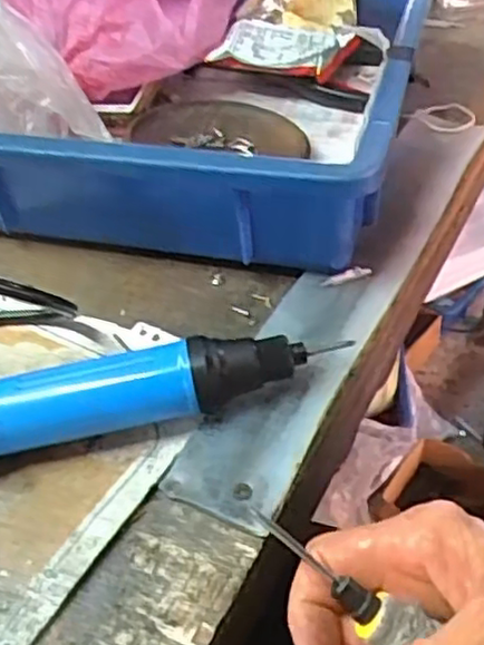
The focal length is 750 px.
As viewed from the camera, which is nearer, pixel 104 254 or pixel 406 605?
pixel 406 605

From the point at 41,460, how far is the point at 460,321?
97.1 centimetres

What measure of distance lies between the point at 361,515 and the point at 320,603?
0.550 meters

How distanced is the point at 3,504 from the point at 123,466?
5.2 centimetres

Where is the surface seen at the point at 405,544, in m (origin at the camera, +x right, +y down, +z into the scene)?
(0.053, 0.072, 0.247)

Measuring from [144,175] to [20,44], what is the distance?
142 millimetres

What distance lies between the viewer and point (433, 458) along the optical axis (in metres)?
1.022

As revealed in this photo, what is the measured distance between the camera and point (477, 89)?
0.553 metres

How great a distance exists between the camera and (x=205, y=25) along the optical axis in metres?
0.517

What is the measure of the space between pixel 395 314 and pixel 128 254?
0.156m

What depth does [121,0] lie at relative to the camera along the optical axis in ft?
1.671

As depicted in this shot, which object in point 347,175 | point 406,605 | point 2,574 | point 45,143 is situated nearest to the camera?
point 406,605

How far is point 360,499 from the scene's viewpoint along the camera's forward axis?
78.5 centimetres

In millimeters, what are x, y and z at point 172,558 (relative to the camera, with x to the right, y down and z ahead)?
(-28, 94, 308)

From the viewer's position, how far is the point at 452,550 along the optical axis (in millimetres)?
240

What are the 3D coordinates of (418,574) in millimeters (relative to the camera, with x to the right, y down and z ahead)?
(57, 81, 245)

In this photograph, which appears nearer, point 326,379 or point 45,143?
point 326,379

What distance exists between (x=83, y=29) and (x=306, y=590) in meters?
0.404

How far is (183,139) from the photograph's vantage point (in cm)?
48.3

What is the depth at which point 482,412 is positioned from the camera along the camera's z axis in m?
1.161

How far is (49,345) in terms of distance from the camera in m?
0.395

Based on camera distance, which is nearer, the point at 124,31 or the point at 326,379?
the point at 326,379

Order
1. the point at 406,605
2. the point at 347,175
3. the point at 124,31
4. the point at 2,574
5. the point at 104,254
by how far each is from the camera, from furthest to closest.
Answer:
the point at 124,31, the point at 104,254, the point at 347,175, the point at 2,574, the point at 406,605
